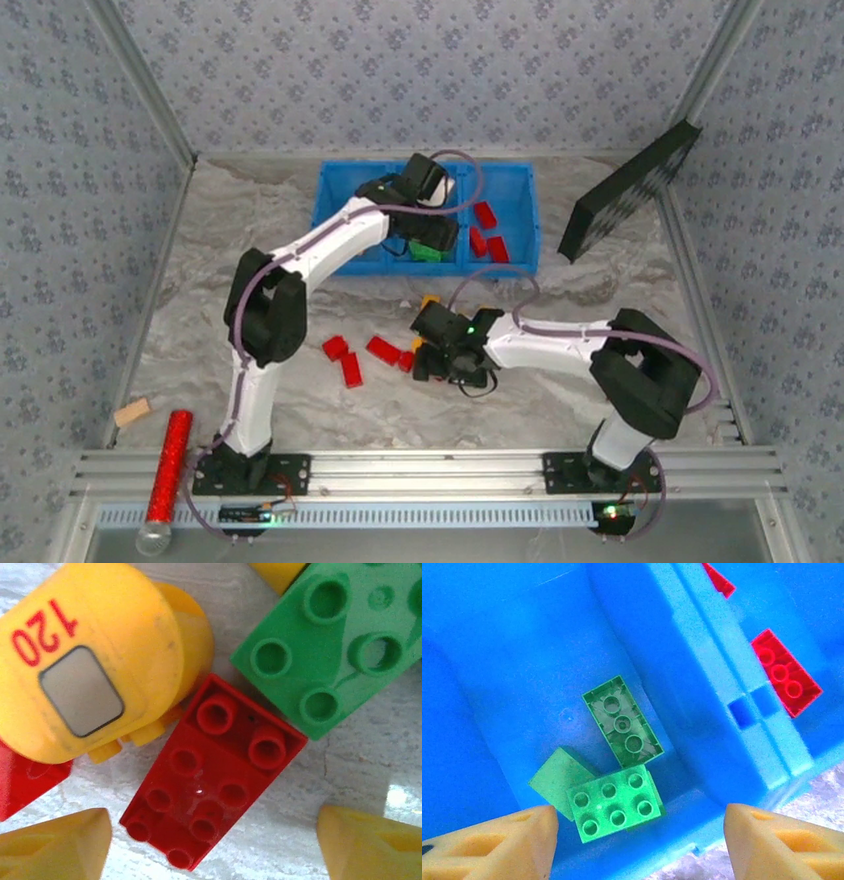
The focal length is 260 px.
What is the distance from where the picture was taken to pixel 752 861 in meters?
0.071

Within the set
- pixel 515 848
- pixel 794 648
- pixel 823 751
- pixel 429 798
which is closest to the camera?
pixel 515 848

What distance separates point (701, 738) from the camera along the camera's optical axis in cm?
13.9

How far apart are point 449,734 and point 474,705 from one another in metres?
0.044

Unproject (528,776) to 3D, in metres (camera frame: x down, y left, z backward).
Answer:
(0.042, 0.082, -0.196)

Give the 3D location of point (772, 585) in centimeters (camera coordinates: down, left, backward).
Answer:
(-11.9, -11.8, -22.3)

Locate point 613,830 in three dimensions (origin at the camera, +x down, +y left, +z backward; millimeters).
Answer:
(62, 13, -147)

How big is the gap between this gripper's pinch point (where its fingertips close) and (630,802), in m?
0.058

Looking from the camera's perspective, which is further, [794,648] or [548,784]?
[794,648]

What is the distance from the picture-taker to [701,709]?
121 mm

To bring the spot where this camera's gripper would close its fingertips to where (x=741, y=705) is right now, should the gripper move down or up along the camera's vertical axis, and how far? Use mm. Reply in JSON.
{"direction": "up", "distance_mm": 42}

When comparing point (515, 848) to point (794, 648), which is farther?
point (794, 648)

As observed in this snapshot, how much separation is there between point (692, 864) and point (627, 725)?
0.121 metres

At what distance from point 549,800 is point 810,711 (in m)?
0.215

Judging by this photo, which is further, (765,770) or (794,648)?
(794,648)

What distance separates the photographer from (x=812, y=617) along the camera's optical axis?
215 millimetres

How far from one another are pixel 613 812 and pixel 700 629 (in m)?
0.104

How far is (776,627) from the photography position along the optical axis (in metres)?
0.220

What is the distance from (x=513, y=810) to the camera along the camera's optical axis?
0.602 ft

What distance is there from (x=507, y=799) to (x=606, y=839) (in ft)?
0.253

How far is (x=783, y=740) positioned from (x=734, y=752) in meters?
0.019

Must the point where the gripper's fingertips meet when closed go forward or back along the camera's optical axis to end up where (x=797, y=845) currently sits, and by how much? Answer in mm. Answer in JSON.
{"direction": "back", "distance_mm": 23}

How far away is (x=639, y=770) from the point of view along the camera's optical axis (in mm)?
153

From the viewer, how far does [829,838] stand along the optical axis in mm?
64

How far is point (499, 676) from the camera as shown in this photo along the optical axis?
20.2cm

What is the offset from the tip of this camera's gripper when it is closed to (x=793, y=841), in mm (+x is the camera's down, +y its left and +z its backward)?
(-2, -42, 23)

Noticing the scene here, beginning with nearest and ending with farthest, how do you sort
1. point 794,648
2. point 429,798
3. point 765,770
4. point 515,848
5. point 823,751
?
point 515,848 < point 765,770 < point 429,798 < point 823,751 < point 794,648
